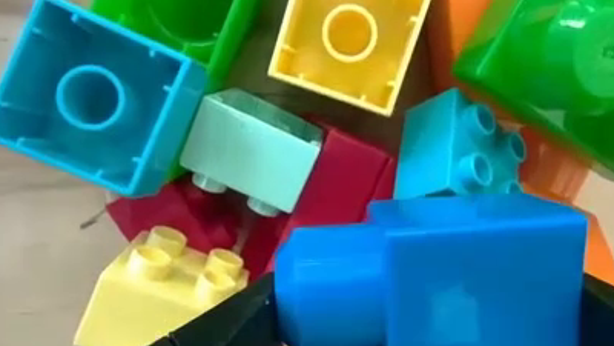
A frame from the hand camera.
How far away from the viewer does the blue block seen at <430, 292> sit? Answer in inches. Around 3.4 in.
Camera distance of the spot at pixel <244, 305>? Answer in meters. It's about 0.088 m away.
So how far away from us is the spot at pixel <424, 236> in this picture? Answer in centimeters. It's roughly 8.4 cm from the lens.
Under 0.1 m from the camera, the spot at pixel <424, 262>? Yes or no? yes
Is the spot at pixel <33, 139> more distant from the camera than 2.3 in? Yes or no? yes
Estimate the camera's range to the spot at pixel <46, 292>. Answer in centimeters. 18.9 cm from the camera.
